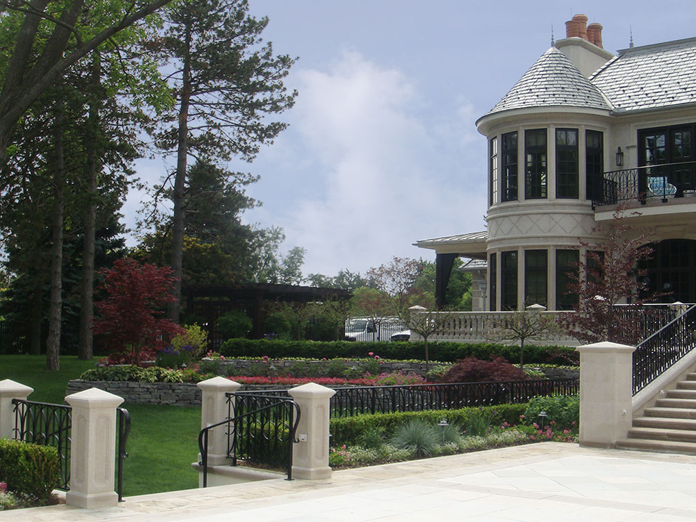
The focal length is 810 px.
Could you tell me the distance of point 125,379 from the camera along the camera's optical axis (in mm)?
21891

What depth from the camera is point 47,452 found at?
8.57 metres

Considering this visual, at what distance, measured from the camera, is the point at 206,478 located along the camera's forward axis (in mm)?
10883

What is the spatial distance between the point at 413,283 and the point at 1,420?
111 ft

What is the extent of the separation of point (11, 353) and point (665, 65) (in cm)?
3151

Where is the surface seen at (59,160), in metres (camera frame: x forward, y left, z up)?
(28.02, 9.95, 3.46)

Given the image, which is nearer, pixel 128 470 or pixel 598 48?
pixel 128 470

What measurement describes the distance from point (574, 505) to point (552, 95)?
57.9ft

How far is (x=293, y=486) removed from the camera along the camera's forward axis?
9.37 m

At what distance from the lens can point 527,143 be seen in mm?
23922

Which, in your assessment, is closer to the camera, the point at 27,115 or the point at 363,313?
the point at 27,115

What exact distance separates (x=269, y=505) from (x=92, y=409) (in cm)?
204

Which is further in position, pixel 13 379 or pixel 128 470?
pixel 13 379

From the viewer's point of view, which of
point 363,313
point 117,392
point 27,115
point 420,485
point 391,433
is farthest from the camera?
point 363,313

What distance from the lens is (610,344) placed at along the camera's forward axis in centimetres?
1311

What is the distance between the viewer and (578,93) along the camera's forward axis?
24.1m

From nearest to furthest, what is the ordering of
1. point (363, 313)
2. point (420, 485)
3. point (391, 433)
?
point (420, 485), point (391, 433), point (363, 313)

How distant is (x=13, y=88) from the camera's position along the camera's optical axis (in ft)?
53.8

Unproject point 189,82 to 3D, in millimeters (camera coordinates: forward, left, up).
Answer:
(33594, 6545, 7373)

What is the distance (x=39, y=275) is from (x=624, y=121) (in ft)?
82.9

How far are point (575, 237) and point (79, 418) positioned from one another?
17.8 m

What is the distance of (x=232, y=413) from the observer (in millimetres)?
11414

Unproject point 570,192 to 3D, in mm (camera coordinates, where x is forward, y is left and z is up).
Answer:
(23750, -6504, 1986)
